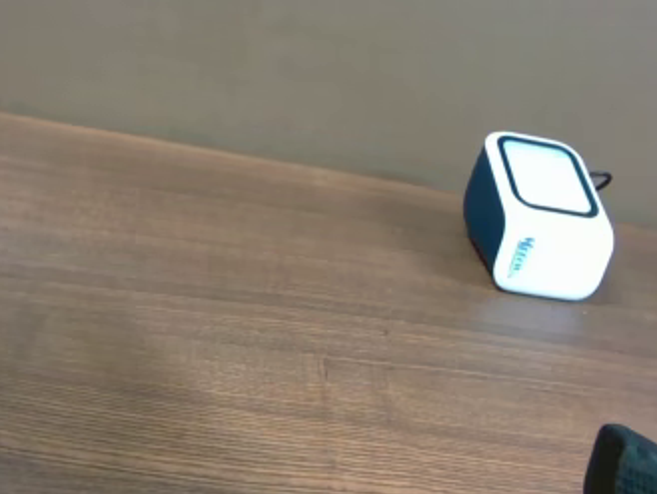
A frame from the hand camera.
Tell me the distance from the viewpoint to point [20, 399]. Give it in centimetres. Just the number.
30.7

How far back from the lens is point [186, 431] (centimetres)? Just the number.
31.9

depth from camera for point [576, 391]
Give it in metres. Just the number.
0.431

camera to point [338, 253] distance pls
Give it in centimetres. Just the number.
50.5

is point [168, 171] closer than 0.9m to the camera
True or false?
true

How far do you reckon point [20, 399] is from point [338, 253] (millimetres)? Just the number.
263

